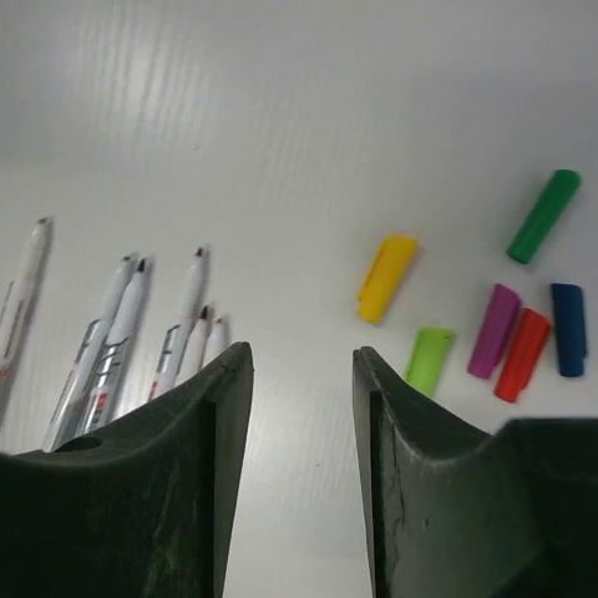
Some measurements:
If this photo were rotated 180 degrees, would the yellow cap located at (395, 252) end up left of centre?
Options: no | yes
yes
Would a gripper entering from the left border of the photo reach the yellow cap located at (395, 252) sooner than one entering from the right border?
Options: yes | no
no
